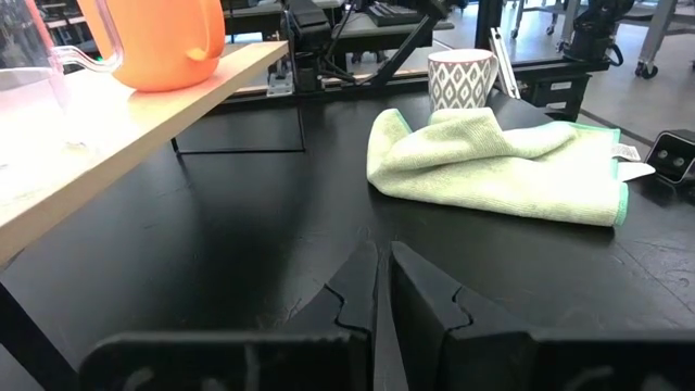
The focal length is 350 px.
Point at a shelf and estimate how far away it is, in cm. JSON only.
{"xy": [121, 130], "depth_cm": 20.4}
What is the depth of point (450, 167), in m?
0.372
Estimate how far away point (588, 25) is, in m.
0.720
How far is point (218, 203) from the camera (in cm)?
40.5
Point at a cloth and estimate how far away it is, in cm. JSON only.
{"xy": [494, 163], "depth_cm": 36.7}
